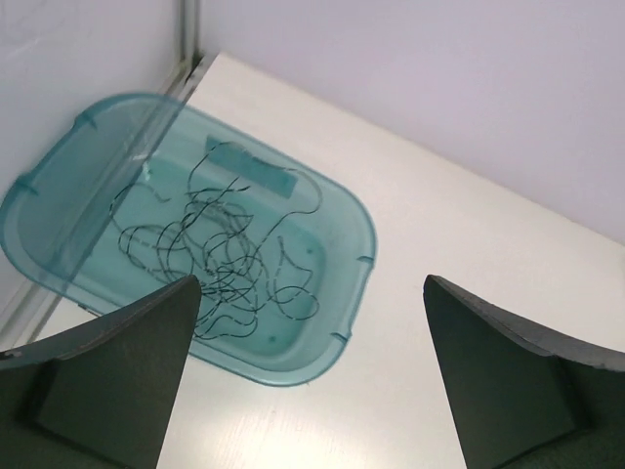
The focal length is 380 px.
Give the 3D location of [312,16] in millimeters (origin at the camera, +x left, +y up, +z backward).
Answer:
(2, 309, -524)

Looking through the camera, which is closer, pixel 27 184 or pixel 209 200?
pixel 27 184

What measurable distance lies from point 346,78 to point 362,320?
0.370 meters

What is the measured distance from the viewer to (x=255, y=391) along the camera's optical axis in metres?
0.439

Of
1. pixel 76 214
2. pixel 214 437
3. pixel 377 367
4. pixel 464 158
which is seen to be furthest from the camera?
pixel 464 158

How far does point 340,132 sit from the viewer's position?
633 millimetres

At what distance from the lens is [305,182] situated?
483 millimetres

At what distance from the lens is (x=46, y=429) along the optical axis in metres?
0.066

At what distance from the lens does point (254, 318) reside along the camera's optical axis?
47.0cm

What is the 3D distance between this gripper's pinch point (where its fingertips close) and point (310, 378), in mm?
262

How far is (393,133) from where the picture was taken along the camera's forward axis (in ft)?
2.172

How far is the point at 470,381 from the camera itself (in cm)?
10.7

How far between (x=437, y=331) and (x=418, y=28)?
483mm

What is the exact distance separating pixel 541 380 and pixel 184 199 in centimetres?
48.6

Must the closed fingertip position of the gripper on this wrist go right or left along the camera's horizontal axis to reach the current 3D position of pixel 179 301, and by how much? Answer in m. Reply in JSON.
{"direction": "left", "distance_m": 0.044}

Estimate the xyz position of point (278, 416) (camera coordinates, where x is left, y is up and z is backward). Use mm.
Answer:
(41, -201, -436)

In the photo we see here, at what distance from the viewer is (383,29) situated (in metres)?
0.511

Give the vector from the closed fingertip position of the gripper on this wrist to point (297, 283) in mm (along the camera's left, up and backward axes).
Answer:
(21, -39, -355)

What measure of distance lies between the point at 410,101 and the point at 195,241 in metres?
0.387

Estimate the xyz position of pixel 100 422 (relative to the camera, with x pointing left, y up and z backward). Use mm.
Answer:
(47, -40, -83)

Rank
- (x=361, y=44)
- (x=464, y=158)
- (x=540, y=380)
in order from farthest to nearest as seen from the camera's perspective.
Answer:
1. (x=464, y=158)
2. (x=361, y=44)
3. (x=540, y=380)

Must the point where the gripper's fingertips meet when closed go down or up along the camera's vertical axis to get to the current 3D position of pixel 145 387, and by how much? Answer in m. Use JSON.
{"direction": "down", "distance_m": 0.023}

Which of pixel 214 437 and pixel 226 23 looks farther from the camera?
pixel 226 23

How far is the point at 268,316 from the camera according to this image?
47.7 centimetres

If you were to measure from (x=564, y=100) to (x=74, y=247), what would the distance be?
65.9 centimetres

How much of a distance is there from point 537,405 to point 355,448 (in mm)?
428
